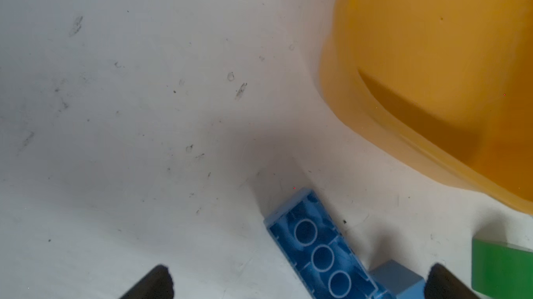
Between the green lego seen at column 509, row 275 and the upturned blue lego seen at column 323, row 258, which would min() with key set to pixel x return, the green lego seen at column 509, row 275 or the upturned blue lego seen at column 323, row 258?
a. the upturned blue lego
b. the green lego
a
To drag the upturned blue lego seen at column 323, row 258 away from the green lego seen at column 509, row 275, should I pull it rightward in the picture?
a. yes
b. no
b
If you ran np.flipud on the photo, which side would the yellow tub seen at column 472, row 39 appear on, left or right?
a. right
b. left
a
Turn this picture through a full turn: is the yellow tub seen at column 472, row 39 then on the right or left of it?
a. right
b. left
a
